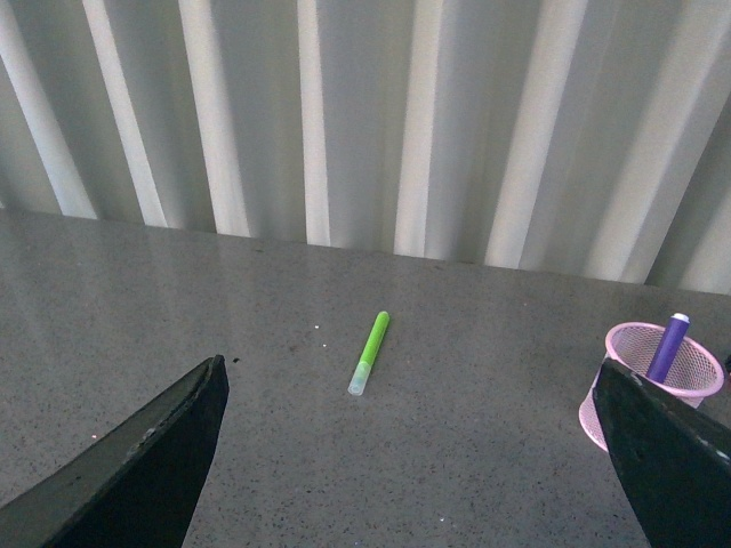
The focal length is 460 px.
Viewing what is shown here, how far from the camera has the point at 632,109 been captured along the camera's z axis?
581 mm

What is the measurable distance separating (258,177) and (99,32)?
274 millimetres

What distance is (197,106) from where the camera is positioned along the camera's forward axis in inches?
25.57

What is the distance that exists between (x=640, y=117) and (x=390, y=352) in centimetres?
44.1

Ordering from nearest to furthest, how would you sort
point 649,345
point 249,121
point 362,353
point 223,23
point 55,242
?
point 649,345 < point 362,353 < point 223,23 < point 249,121 < point 55,242

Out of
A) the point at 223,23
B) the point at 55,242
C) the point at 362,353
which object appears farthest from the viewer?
the point at 55,242

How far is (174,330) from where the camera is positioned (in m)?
0.543

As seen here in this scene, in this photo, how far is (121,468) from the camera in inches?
2.56

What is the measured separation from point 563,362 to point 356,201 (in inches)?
14.66

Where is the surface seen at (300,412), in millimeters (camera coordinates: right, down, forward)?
(-63, 128, 441)

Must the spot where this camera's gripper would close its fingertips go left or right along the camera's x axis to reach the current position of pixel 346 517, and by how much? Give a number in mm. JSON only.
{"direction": "left", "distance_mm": 24}

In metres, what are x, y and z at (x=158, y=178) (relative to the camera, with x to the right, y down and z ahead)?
(-0.328, -0.161, 0.717)

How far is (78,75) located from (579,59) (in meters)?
0.699

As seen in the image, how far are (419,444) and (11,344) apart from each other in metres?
0.468

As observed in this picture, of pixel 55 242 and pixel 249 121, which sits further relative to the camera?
pixel 55 242

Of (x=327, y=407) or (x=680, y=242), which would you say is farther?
(x=680, y=242)

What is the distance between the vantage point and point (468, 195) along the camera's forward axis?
2.215 feet

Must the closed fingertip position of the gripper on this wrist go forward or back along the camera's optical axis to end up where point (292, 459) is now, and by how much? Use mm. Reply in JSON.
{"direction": "forward", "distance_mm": 294}

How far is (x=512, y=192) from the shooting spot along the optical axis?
2.105 ft

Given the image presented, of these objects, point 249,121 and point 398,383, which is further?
point 249,121

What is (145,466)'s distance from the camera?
0.226 ft

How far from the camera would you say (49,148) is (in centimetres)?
71.2

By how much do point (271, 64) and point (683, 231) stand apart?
0.643 metres

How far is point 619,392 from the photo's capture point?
0.090 m

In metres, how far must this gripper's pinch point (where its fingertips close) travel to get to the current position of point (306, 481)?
0.319

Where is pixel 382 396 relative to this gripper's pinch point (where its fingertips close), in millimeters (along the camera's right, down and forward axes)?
(8, 97, 362)

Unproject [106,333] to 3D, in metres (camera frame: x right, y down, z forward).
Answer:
(-0.305, 0.063, 0.533)
